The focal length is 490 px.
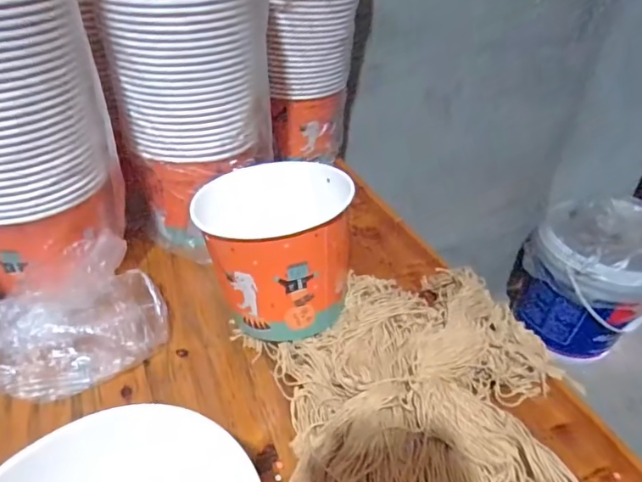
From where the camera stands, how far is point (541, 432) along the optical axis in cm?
44.8

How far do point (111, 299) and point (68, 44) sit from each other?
0.251 metres

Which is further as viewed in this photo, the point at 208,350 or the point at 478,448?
the point at 208,350

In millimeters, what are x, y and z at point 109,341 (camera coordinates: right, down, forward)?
(-212, 101, 473)

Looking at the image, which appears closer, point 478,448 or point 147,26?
point 478,448

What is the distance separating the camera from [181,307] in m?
0.555

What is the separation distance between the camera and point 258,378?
1.565 feet

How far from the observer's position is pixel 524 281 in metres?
1.421

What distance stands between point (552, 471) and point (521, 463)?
26mm

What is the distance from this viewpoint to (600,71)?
4.028ft

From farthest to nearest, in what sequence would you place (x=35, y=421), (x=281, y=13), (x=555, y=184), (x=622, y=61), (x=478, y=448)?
(x=555, y=184), (x=622, y=61), (x=281, y=13), (x=35, y=421), (x=478, y=448)

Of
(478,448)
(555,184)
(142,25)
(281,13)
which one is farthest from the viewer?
(555,184)

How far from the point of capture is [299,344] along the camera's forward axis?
0.483 meters

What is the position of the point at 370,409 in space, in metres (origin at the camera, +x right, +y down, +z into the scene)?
(0.039, 0.137, 0.400)

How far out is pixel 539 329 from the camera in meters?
1.413

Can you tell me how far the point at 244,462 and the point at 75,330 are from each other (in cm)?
28.6

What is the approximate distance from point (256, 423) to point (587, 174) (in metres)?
1.252

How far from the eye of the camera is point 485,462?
370 millimetres

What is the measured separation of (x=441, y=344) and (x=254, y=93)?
1.120ft

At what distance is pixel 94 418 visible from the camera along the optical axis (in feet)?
0.920

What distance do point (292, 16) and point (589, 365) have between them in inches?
48.76

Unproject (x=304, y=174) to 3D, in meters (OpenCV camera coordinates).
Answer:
(-0.019, -0.073, 0.532)

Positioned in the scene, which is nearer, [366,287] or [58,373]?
[58,373]
